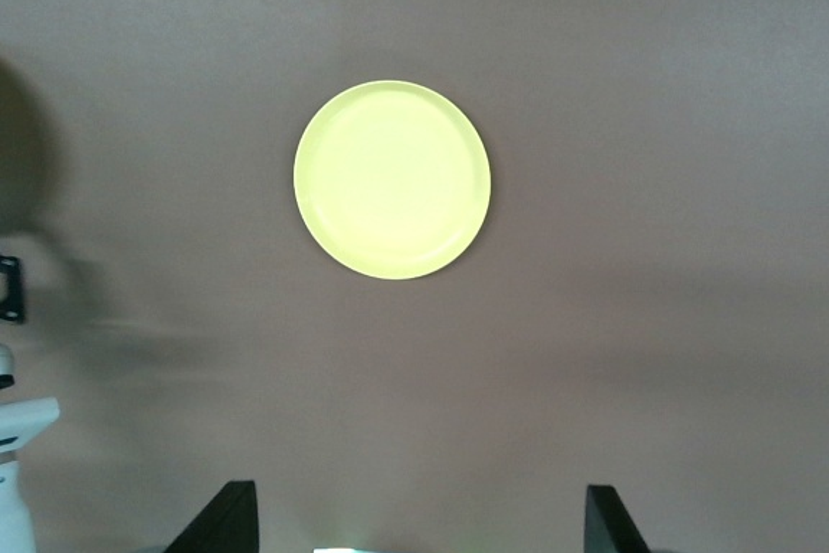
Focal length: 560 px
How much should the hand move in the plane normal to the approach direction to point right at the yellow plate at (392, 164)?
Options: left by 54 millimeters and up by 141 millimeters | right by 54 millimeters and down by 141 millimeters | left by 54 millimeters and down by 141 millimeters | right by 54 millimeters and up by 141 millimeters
left by 54 millimeters and up by 141 millimeters
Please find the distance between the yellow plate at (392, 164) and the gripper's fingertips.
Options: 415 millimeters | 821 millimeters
415 millimeters
